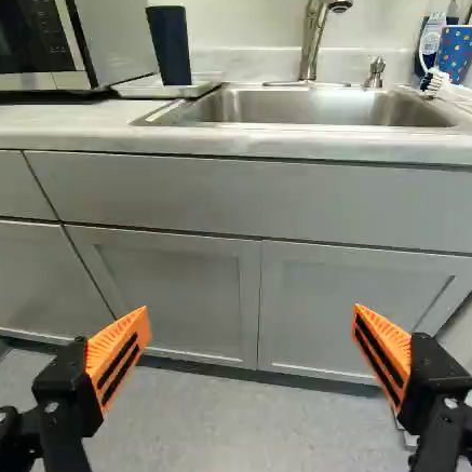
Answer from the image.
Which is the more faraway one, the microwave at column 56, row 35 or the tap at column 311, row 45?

The tap.

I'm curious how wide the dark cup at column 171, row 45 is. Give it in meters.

0.079m.

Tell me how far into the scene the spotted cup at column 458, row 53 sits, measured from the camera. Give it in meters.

0.626m.

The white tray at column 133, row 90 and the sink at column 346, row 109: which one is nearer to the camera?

The white tray.

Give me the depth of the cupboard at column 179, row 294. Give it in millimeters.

698mm.

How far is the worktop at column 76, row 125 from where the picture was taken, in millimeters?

457mm.

